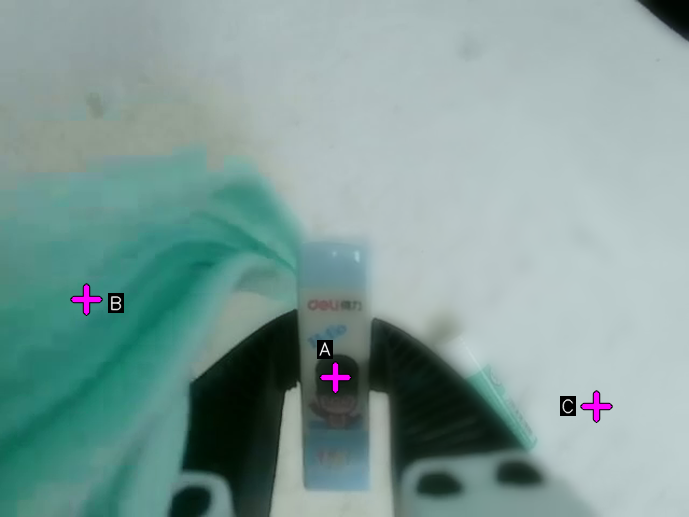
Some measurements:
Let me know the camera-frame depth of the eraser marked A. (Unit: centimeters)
Roughly 12.6 cm.
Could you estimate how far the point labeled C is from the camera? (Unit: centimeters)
That's 28.8 cm.
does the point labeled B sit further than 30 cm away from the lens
no
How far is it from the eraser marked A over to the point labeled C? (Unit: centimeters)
Best guess: 22.6 cm.
